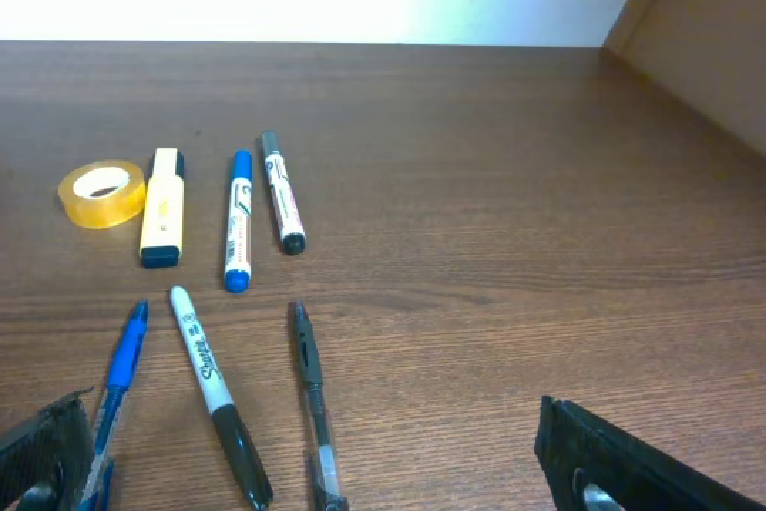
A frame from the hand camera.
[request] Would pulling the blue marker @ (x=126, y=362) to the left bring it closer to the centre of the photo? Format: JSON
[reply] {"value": "no"}
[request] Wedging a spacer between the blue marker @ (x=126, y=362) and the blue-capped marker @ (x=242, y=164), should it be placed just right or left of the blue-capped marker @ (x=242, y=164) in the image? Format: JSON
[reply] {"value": "left"}
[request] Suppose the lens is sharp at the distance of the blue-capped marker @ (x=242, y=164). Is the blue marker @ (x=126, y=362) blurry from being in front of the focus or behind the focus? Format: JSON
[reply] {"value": "in front of the focus"}
